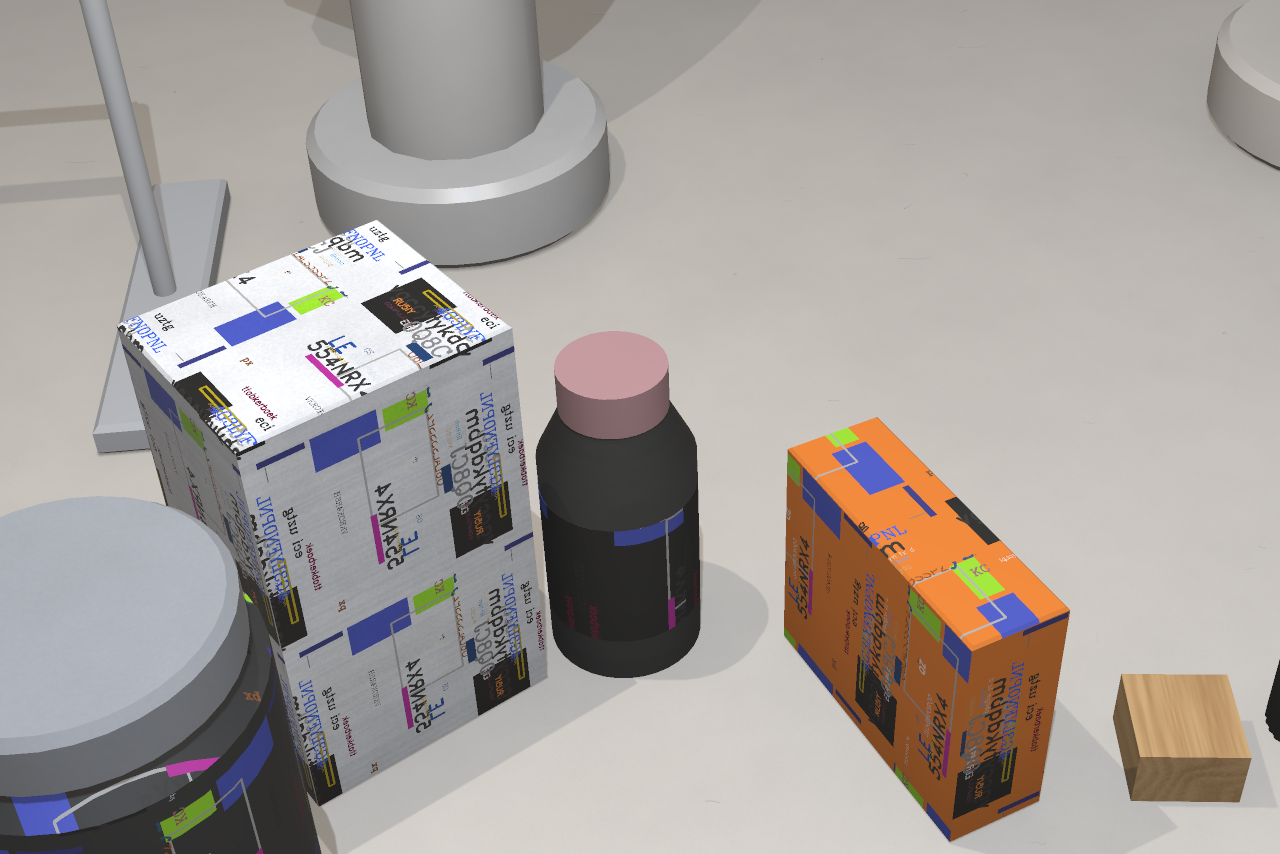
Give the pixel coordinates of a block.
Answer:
(1180, 738)

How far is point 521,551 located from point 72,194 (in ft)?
1.151

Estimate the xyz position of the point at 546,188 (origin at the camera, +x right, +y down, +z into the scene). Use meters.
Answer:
(-0.035, -0.090, 0.659)

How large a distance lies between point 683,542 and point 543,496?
0.040 meters

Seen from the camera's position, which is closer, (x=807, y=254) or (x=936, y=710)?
(x=936, y=710)

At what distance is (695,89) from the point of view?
2.540 ft

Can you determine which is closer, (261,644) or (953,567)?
(261,644)

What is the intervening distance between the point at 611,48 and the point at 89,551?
52.2cm

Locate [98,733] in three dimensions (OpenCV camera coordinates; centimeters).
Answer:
(-9.3, 5.2, 30.0)

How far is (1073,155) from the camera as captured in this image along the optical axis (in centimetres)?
71.8

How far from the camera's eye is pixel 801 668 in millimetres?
502

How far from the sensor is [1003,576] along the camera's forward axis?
42.6cm

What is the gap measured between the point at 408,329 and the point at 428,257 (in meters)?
0.243

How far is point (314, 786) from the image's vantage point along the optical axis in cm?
46.3

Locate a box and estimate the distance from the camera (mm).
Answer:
(355, 488), 419 mm

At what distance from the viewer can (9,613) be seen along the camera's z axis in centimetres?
32.1

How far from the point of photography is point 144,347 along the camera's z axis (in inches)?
16.66

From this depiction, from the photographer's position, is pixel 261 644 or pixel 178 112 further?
pixel 178 112

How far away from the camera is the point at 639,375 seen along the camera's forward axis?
45.5cm
